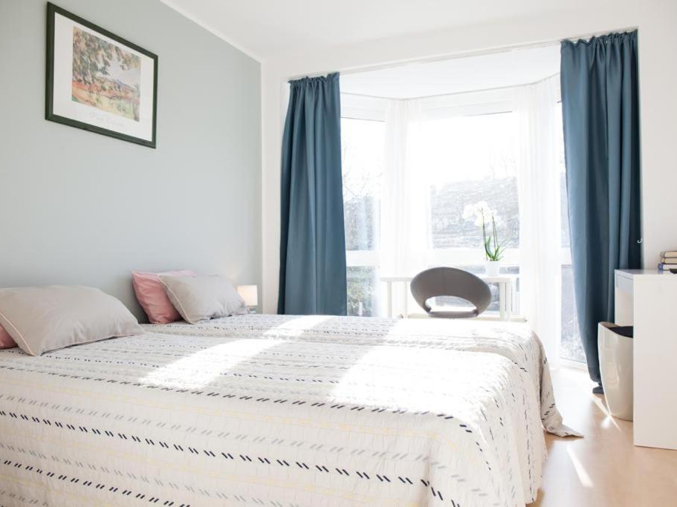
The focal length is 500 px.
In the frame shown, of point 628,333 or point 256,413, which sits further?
point 628,333

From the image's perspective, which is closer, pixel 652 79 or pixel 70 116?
pixel 70 116

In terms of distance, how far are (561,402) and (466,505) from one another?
2.39 meters

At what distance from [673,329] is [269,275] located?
2.92 m

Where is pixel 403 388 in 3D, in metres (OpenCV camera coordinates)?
(0.18, 0.36, 1.36)

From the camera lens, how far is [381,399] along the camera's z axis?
1.27 meters

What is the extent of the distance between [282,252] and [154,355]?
95.7 inches

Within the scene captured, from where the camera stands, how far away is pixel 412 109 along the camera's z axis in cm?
471

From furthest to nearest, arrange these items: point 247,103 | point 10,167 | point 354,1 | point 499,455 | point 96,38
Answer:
point 247,103 → point 354,1 → point 96,38 → point 10,167 → point 499,455

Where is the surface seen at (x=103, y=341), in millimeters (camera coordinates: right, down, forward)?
(-1025, 383, 2205)

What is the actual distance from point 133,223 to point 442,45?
254 cm

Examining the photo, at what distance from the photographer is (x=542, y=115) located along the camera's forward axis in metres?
4.22

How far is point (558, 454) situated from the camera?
7.61 ft

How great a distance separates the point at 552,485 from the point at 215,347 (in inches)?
57.6

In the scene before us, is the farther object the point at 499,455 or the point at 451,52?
the point at 451,52

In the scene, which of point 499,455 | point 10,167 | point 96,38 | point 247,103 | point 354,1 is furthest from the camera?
point 247,103

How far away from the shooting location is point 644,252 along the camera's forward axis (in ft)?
10.5

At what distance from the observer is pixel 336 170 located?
418 centimetres

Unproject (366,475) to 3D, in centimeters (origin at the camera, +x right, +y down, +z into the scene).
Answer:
(6, 50, 113)

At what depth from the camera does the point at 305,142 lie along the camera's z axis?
423 centimetres

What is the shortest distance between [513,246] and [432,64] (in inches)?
66.5

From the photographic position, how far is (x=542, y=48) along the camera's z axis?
3.61m

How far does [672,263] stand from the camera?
296 cm
